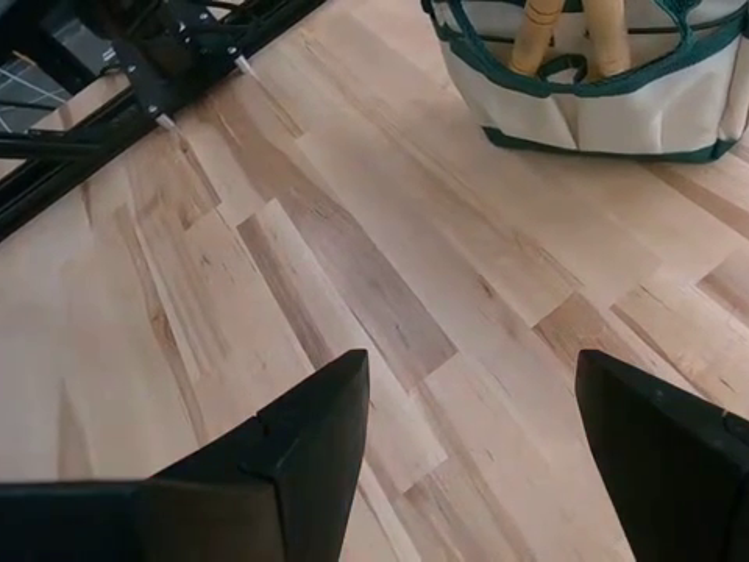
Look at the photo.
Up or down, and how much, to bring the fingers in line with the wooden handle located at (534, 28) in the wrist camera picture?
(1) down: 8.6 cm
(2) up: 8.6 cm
(2)
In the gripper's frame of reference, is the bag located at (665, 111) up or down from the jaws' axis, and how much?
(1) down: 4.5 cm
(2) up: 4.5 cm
(2)
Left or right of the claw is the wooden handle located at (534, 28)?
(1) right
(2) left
(1)
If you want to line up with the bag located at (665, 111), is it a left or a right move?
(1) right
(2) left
(1)
